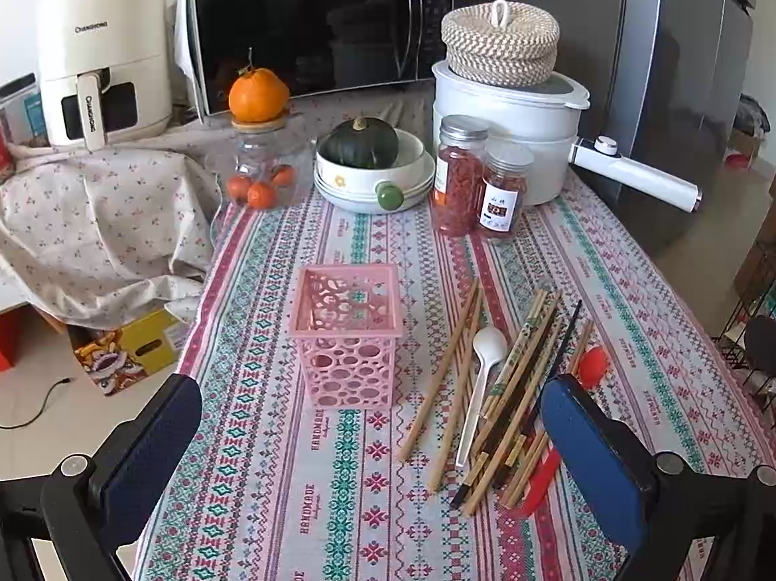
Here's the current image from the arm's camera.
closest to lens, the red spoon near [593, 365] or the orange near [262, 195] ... red spoon
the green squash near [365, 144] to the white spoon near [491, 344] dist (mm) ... 302
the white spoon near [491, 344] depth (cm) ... 37
